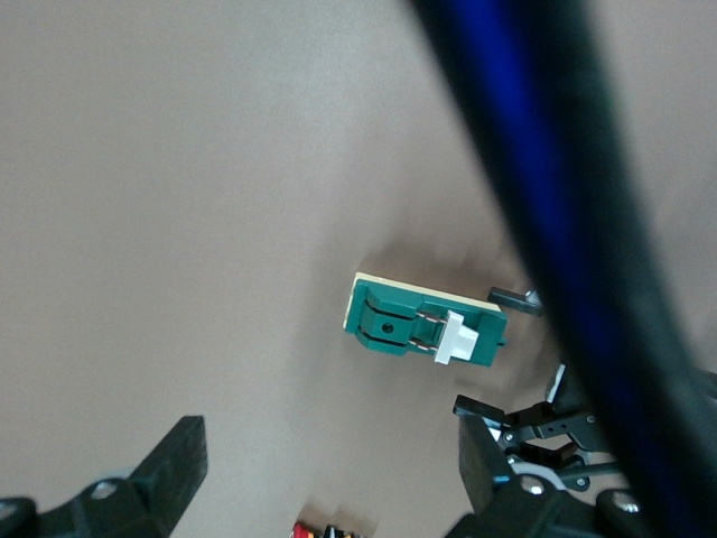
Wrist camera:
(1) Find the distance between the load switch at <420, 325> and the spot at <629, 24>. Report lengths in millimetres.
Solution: Around 252mm.
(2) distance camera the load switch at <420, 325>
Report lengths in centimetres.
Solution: Around 32.4cm.
